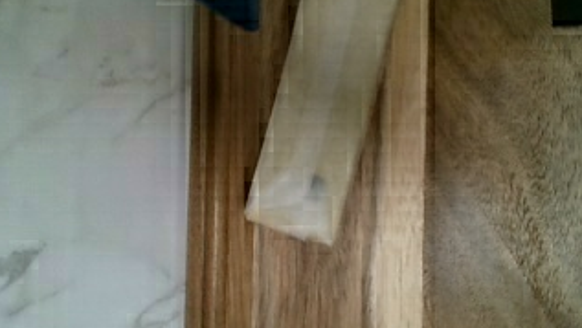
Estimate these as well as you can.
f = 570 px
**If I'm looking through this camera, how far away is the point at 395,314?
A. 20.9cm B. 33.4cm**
A.

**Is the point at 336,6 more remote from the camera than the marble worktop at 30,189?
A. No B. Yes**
A.

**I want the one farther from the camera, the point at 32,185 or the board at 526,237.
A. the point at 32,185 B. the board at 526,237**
A.

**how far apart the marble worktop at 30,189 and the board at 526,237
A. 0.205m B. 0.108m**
A.

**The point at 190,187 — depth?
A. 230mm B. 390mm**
A.

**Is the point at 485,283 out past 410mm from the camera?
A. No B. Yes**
A.

